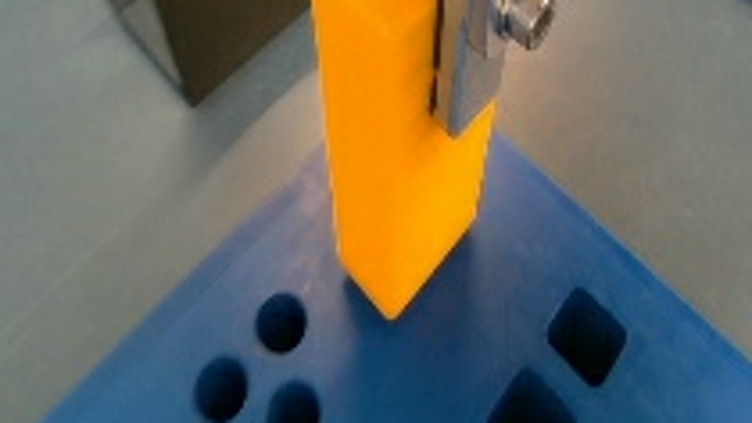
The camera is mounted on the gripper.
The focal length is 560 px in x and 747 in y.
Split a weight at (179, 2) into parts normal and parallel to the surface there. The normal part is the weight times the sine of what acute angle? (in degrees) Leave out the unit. 1
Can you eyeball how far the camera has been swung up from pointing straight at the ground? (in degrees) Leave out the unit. 33
